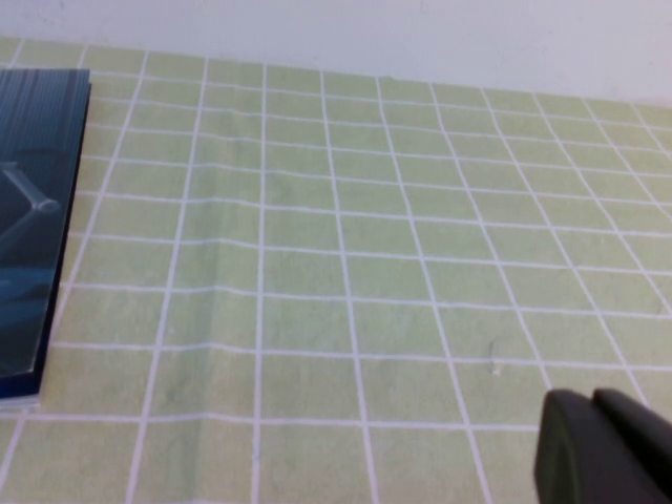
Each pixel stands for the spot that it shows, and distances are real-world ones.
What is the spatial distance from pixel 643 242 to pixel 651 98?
0.802ft

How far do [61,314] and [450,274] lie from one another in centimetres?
21.5

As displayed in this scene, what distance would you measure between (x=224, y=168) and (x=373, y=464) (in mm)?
236

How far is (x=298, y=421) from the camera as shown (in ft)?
0.939

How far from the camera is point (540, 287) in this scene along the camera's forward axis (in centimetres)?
38.6

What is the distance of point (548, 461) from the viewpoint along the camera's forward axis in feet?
0.369

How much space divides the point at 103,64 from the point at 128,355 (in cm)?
31.4

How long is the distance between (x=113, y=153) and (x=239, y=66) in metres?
0.174

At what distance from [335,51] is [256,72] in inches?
2.86

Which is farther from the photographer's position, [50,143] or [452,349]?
[50,143]

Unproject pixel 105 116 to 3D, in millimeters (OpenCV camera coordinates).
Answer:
(-164, -108, 461)

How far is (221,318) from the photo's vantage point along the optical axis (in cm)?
32.6

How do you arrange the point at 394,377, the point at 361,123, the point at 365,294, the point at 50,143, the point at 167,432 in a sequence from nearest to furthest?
the point at 167,432
the point at 394,377
the point at 365,294
the point at 50,143
the point at 361,123

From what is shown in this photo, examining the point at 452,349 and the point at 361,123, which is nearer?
the point at 452,349

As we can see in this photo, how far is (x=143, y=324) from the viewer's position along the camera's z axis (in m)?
0.315

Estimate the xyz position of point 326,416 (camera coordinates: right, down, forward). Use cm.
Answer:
(-0.4, 6.9, 29.0)

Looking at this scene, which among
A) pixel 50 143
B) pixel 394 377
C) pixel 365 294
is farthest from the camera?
pixel 50 143

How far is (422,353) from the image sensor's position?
1.081ft

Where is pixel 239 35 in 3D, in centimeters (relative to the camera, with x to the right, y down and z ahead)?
(-8.1, -19.8, 54.9)

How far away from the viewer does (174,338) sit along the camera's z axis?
1.022ft

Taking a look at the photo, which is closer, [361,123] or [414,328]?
[414,328]

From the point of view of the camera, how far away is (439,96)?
56.8 cm

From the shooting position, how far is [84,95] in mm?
466
